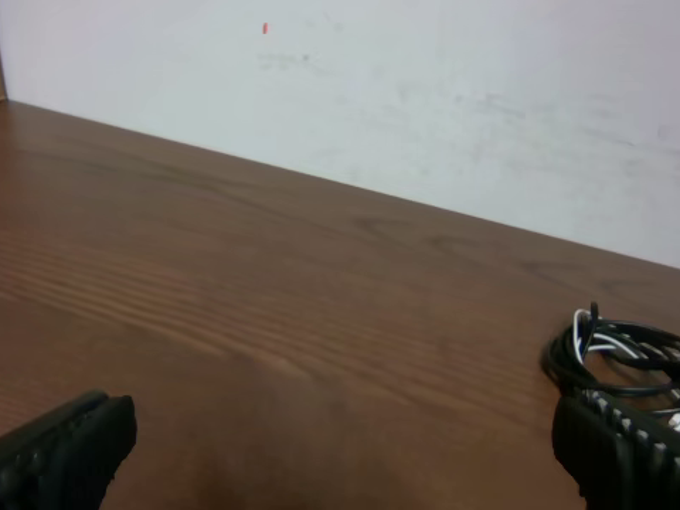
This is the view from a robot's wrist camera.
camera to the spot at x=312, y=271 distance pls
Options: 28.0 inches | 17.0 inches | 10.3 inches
17.0 inches
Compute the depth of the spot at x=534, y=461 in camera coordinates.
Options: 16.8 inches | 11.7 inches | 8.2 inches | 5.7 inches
11.7 inches
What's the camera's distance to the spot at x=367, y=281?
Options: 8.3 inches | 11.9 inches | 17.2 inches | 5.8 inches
17.2 inches
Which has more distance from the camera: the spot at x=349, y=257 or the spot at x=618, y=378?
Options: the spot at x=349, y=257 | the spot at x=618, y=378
the spot at x=349, y=257
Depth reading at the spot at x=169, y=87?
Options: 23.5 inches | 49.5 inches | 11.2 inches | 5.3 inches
23.5 inches
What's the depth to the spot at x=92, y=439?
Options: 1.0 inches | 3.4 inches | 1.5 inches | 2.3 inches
3.4 inches
